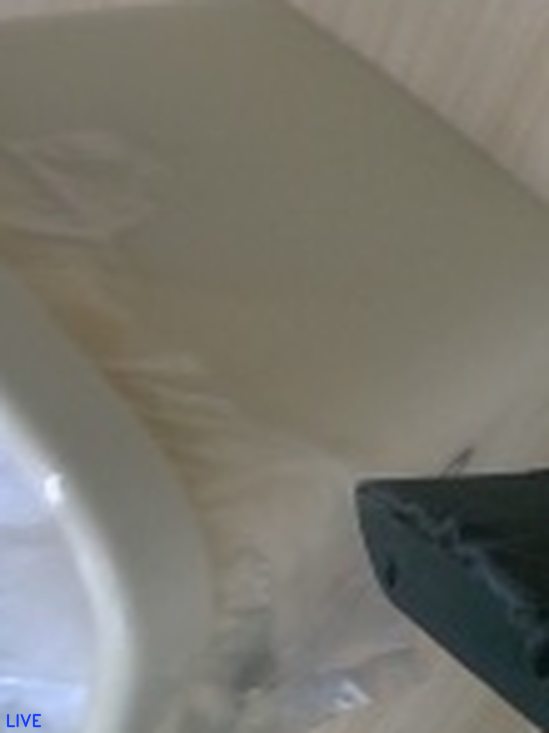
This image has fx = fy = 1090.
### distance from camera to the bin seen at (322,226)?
9 in

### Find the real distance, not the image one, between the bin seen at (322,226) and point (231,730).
4 in

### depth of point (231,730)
9 in

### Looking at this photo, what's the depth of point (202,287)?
8 in

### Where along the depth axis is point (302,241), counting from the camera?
9 in

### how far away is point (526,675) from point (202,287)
5 in

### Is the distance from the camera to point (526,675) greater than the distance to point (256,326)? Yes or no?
No

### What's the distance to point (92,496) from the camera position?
6 in

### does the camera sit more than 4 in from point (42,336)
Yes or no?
Yes

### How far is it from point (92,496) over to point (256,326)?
2 in

